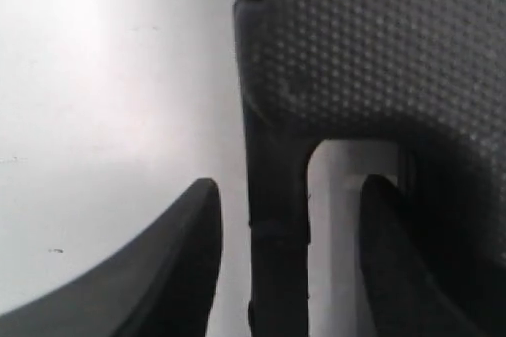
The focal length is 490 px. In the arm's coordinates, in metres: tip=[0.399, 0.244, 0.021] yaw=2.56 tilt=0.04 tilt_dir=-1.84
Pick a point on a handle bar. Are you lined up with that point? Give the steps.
Handle bar: pixel (276, 216)
Where the gripper would land: (289, 239)
Offset right in the image ≈ -0.003 m
Offset up in the image ≈ 0.006 m
Image right, in the arm's axes = (cos(yaw), sin(yaw)) = (cos(2.56), sin(2.56)) = (-0.836, 0.549)
Image up, in the arm's axes = (-sin(yaw), cos(yaw)) = (-0.549, -0.836)
Move = offset right × image right + offset up × image up = -0.003 × (-0.836, 0.549) + 0.006 × (-0.549, -0.836) = (-0.001, -0.007) m
Target = tip + move = (0.399, 0.244) + (-0.001, -0.007) = (0.398, 0.237) m
Length of the move = √((-0.001)² + (-0.007)²) = 0.007 m
Lined up (within 0.02 m)? 0.007 < 0.02, so yes
